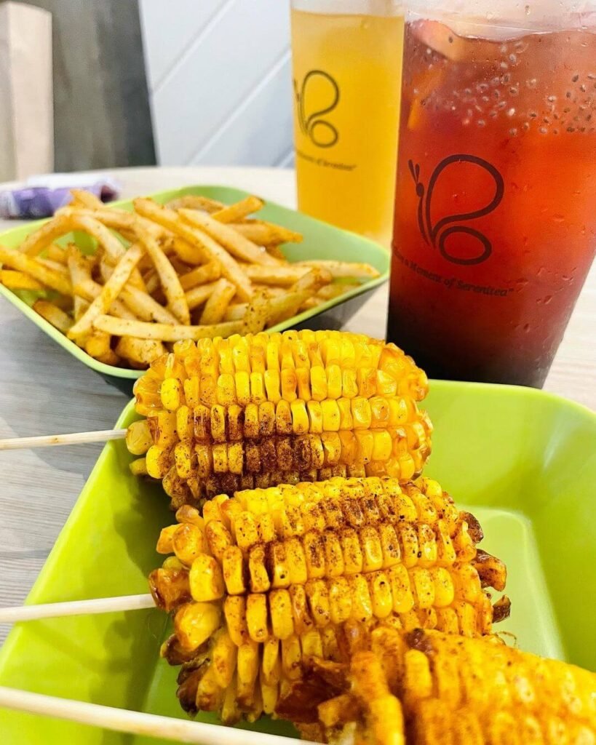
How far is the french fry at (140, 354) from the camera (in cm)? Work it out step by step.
Endpoints: (116, 347), (165, 353)
True span ≈ 2.6 cm
Apparent span = sqrt((165 - 116)^2 + (353 - 347)^2) = 49 px
Focal length ≈ 590 px
Distance = focal length * true span / apparent span = 590 * 2.6 / 49 = 31.3 cm
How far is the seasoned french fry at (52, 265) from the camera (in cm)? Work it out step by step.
Endpoints: (35, 258), (68, 272)
True span ≈ 2.2 cm
Apparent span = sqrt((68 - 35)^2 + (272 - 258)^2) = 36 px
Distance = focal length * true span / apparent span = 590 * 2.2 / 36 = 36.1 cm
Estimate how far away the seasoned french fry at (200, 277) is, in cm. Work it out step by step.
Endpoints: (180, 283), (220, 268)
True span ≈ 2.5 cm
Apparent span = sqrt((220 - 180)^2 + (283 - 268)^2) = 43 px
Distance = focal length * true span / apparent span = 590 * 2.5 / 43 = 34.3 cm
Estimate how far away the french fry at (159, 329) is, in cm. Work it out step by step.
Endpoints: (93, 326), (240, 332)
True span ≈ 7.8 cm
Apparent span = sqrt((240 - 93)^2 + (332 - 326)^2) = 147 px
Distance = focal length * true span / apparent span = 590 * 7.8 / 147 = 31.3 cm
